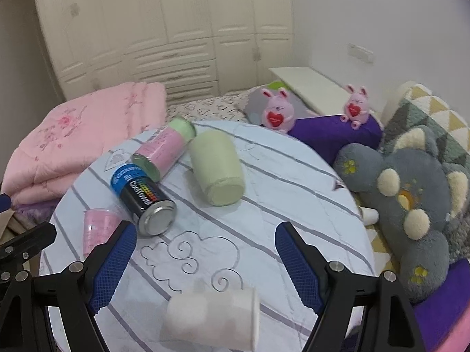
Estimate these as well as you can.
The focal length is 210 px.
How far is the pink quilt @ (84, 126) from me, looking through this camera, in m? Round it. Just the number.
Answer:
0.97
How far is the white paper cup @ (209, 318) from me, looking through this camera, in m? Round it. Just the number.
Answer:
0.15
How far is the green cup @ (215, 159) from me, looking through this camera, in m? Round it. Just the number.
Answer:
0.30
How wide do my fingers need to spread to hold the green cup @ (215, 159), in m? Round it. Just the number.
Answer:
0.07
Roughly how far is the pink quilt @ (84, 126) from the white paper cup @ (209, 318) in the actual scene, in m? Round it. Just the number.
Answer:
1.09
Estimate the physical length of the green cup @ (215, 159) from the picture. Report lengths in m. Round it. Just the number.
Answer:
0.12
